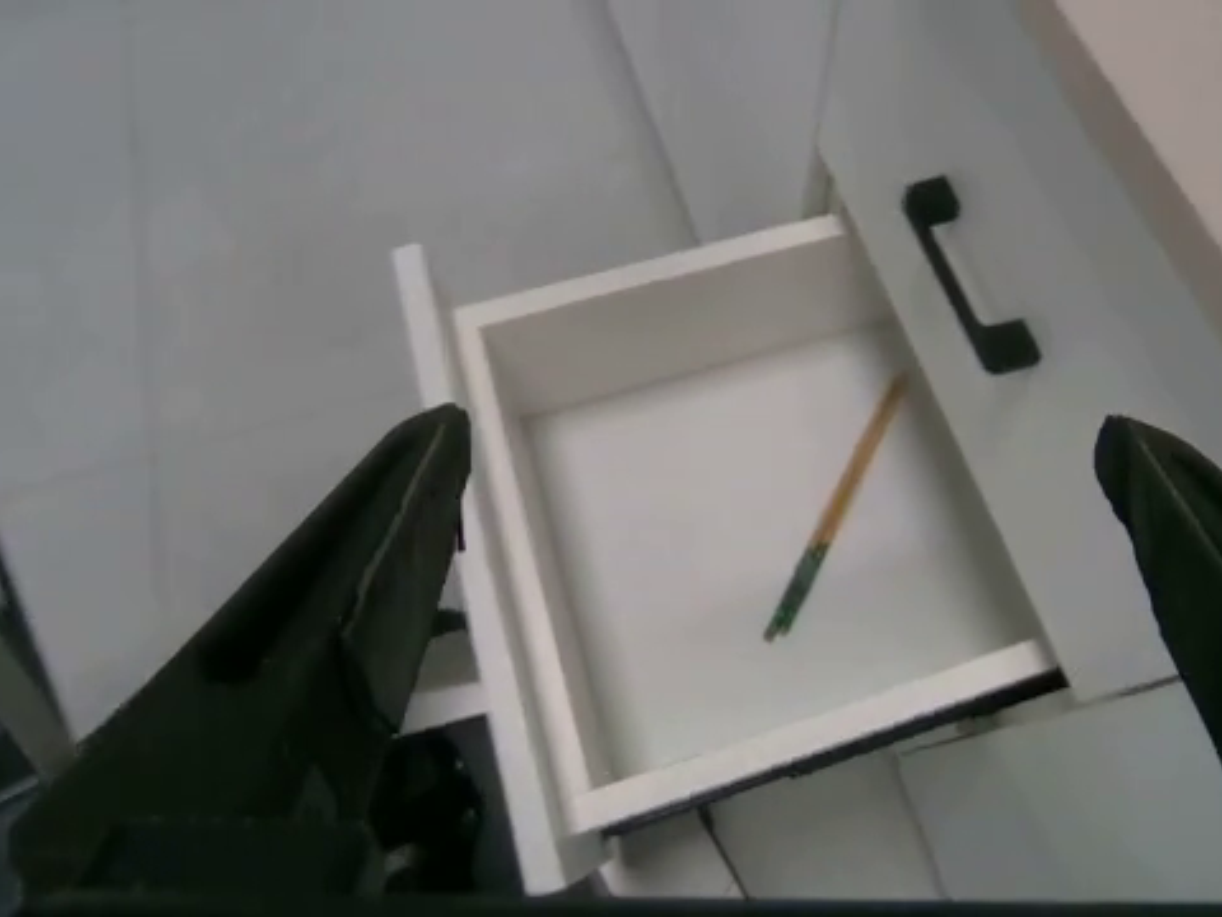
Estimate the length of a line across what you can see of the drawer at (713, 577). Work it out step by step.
Actual size ≈ 32.9 cm
Endpoints: (593, 275), (790, 769)
Size in the image = √((790 - 593)² + (769 - 275)²) = 532 px
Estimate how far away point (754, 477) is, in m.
0.661
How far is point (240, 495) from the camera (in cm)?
107.1
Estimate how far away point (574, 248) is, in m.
1.210
